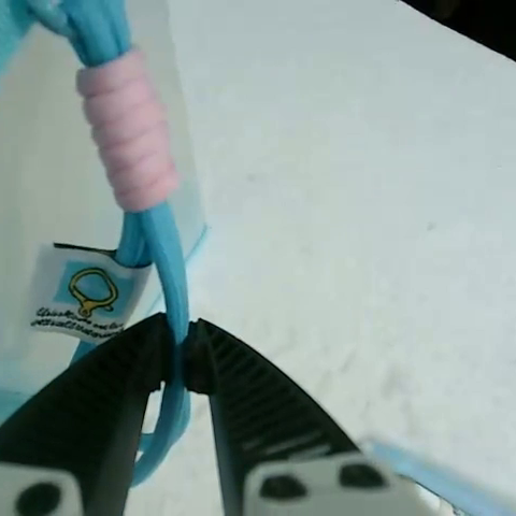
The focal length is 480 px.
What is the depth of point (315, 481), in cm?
7.6
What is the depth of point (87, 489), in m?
0.077
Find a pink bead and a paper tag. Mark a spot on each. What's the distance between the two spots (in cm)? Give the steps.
Pink bead: at (124, 110), depth: about 10.2 cm
Paper tag: at (83, 296), depth: about 14.5 cm
Offset across the image: about 4.7 cm
Depth offset = 14.5 - 10.2 = 4.3 cm
Total distance = sqrt(offset across the image^2 + depth offset^2) = sqrt(4.7^2 + 4.3^2) = 6.4 cm
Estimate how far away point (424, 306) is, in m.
0.283
